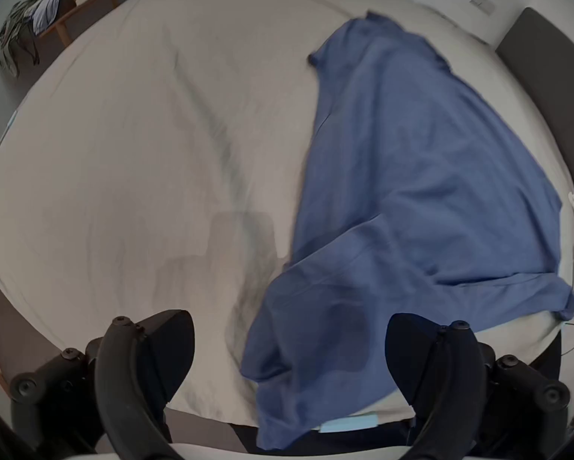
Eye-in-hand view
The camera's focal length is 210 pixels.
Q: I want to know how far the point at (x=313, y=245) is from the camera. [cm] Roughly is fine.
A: 16 cm
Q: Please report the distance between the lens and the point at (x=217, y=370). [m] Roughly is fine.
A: 0.13 m
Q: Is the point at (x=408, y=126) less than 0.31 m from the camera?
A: Yep
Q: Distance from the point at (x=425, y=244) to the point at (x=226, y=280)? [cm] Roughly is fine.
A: 17 cm
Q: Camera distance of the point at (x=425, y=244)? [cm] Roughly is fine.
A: 16 cm
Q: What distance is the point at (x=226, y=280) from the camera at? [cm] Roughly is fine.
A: 15 cm
